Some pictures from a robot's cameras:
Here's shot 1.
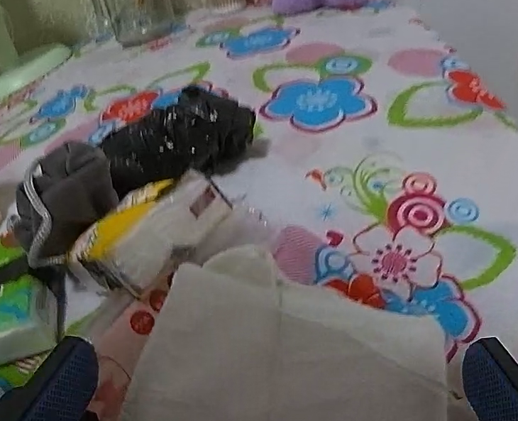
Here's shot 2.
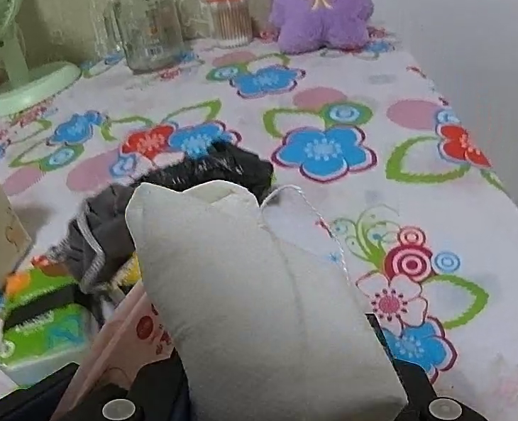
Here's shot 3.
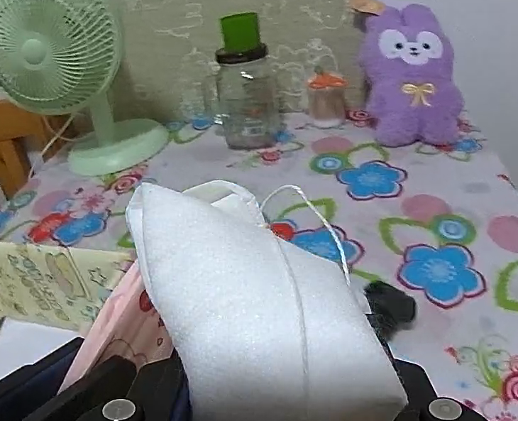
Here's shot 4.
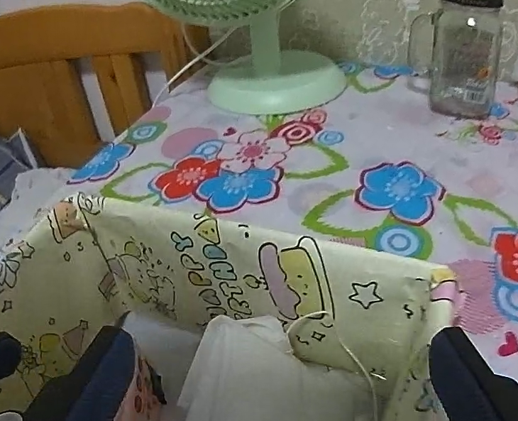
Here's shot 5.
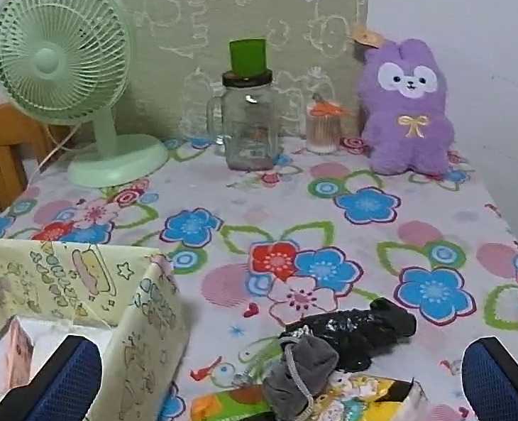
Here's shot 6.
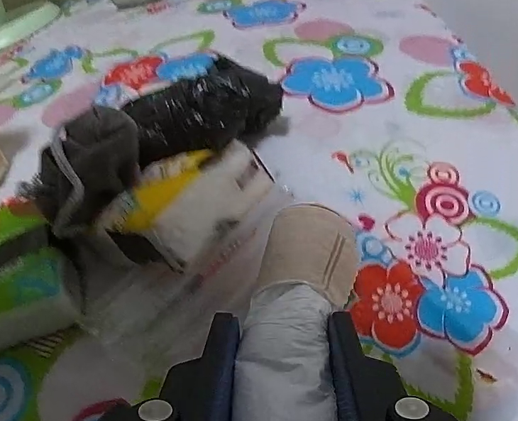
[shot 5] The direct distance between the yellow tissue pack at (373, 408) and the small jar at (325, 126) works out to 19.5 in.
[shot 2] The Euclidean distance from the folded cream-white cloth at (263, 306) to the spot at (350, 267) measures 6.4 in.
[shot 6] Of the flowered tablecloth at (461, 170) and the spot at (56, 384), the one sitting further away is the flowered tablecloth at (461, 170).
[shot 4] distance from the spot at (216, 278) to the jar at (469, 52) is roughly 14.1 in
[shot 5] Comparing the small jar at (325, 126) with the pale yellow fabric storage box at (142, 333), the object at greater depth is the small jar.
